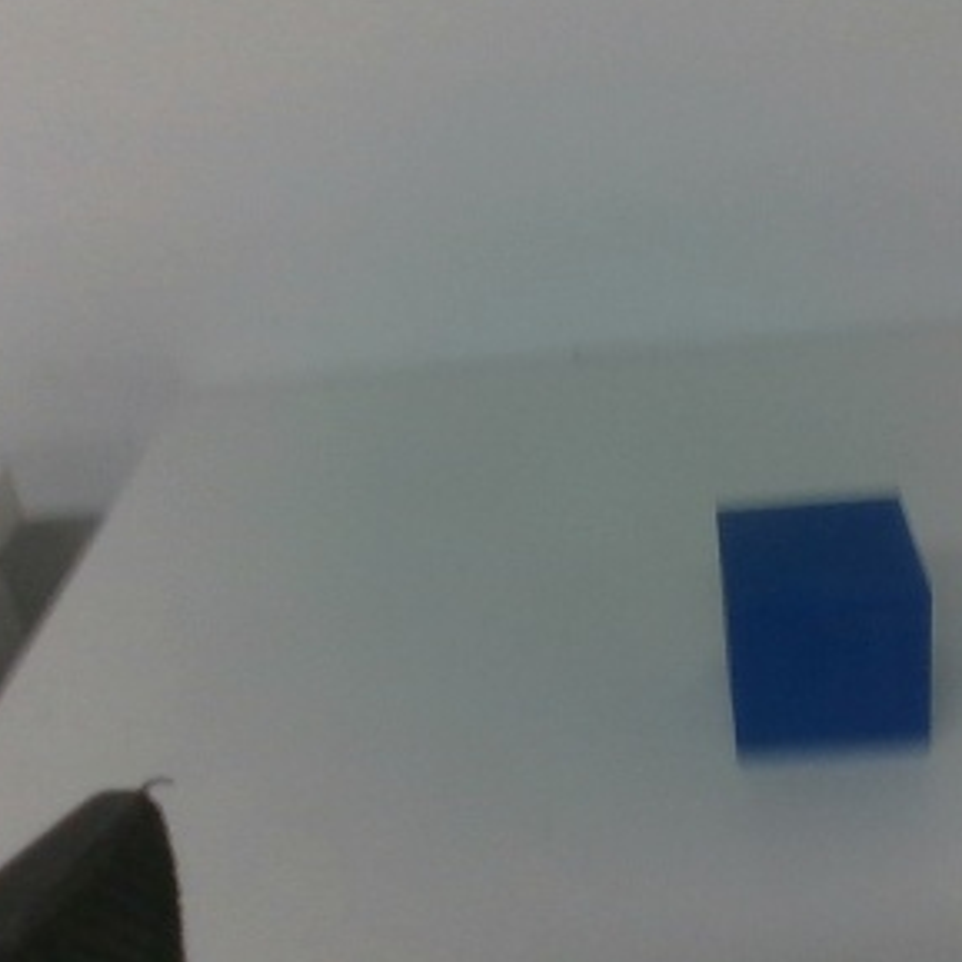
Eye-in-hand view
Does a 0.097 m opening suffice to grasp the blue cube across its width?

yes

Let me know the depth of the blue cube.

0.373 m

